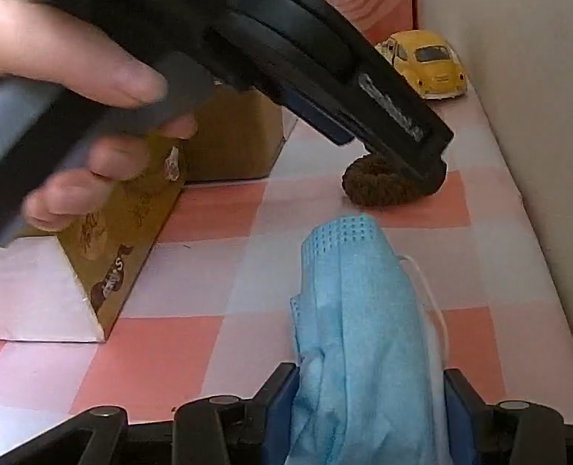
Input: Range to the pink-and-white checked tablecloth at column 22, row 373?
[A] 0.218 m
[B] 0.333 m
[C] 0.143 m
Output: A
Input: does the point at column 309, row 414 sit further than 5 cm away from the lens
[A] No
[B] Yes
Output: B
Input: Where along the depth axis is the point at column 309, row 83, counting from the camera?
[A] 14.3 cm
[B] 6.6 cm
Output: A
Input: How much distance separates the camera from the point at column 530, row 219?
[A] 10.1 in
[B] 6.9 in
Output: A
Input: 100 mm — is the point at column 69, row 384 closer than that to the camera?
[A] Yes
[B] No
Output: B
